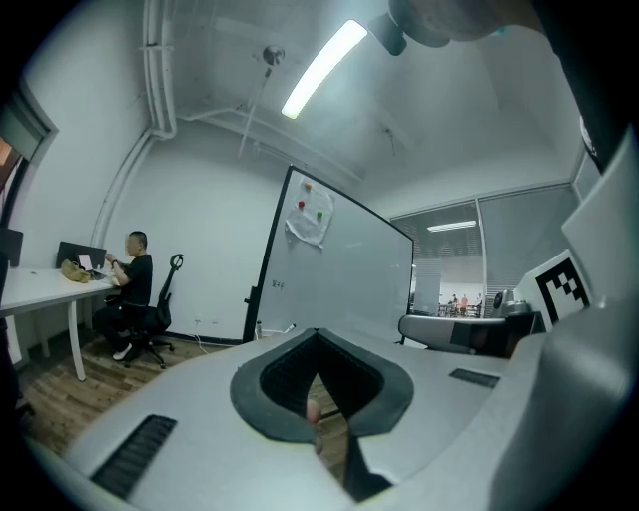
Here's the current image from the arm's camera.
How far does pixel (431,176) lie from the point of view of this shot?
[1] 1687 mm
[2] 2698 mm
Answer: 1
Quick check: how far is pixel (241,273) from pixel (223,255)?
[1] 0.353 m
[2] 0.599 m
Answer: 1
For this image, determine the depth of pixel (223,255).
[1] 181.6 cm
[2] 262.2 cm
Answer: 1
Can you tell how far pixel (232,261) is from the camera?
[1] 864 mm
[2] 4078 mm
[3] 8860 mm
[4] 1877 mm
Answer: 4
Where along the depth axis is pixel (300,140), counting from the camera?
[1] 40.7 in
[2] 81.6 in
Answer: 2
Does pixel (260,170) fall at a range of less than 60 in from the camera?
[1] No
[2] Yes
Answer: 1
